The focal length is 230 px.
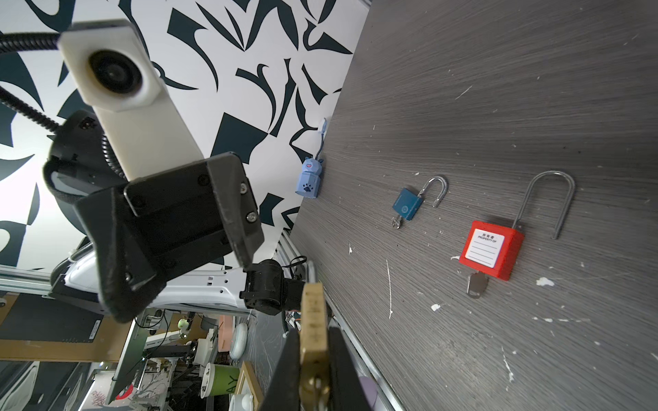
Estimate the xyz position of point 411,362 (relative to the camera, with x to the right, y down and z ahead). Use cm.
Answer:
(11.9, 17.6, 28.0)

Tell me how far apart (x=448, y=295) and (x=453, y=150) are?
17.6cm

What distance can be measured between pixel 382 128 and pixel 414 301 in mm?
310

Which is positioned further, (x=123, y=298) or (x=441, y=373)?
(x=441, y=373)

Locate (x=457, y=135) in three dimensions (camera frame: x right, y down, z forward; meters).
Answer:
(0.193, -0.092, 0.311)

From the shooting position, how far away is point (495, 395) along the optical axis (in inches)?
8.09

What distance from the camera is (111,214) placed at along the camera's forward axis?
11.8 centimetres

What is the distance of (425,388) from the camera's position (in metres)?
0.26

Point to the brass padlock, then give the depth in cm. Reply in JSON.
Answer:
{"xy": [312, 306], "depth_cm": 8.0}

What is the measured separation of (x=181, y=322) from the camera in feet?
3.49

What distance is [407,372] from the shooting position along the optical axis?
28.1cm

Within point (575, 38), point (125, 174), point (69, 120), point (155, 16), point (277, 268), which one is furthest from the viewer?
point (155, 16)

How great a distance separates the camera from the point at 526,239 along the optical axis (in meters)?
0.22

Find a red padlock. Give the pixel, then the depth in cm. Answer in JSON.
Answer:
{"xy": [491, 248], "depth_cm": 22.1}

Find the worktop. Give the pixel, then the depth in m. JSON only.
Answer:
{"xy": [499, 107], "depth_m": 0.271}

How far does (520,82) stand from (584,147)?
0.338 feet

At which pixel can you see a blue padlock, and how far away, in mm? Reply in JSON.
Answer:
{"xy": [407, 206], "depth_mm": 334}

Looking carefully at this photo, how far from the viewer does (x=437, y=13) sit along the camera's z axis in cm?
41.3

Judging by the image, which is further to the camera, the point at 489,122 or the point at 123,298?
the point at 489,122

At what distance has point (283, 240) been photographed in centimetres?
77.9

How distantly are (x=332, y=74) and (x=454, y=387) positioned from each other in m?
0.78
